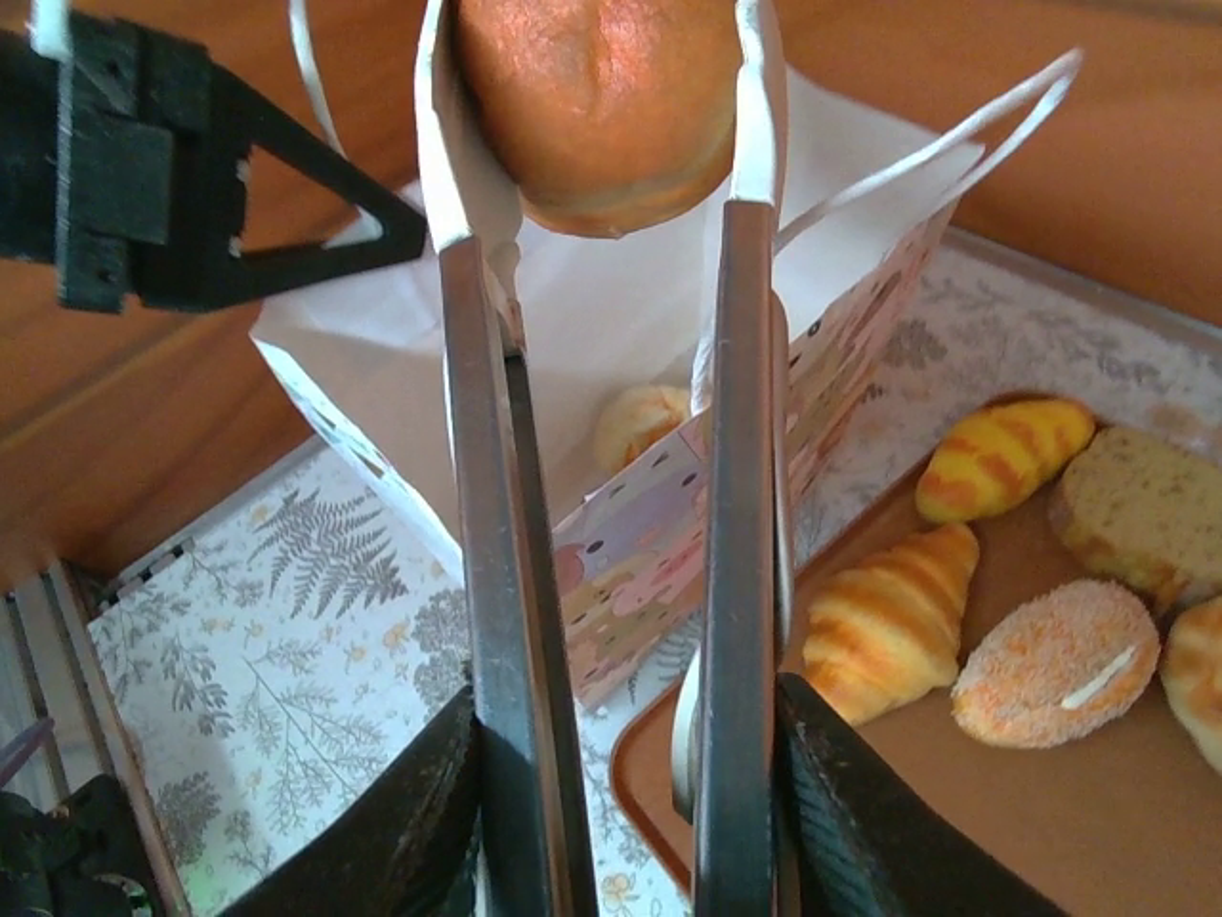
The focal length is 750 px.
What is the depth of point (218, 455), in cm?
64.7
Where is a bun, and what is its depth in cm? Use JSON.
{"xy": [604, 96], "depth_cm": 13.9}
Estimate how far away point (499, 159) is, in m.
0.150
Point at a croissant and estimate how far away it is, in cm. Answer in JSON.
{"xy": [890, 621], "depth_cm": 38.3}
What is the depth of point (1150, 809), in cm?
35.0
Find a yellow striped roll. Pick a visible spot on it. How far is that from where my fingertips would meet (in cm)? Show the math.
Where the fingertips would meet: pixel (629, 714), depth ≈ 9.6 cm
Yellow striped roll: pixel (1003, 455), depth ≈ 43.7 cm
Ahead = object depth - fingertip depth = 43.7 - 9.6 = 34.1 cm
Right of the fingertips ≈ 22.8 cm
Down from the fingertips ≈ -3.8 cm
Total distance = √(ahead² + right² + down²) = √(34.1² + 22.8² + (-3.8)²) = 41.2 cm
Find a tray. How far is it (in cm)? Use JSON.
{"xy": [955, 803], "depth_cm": 36.9}
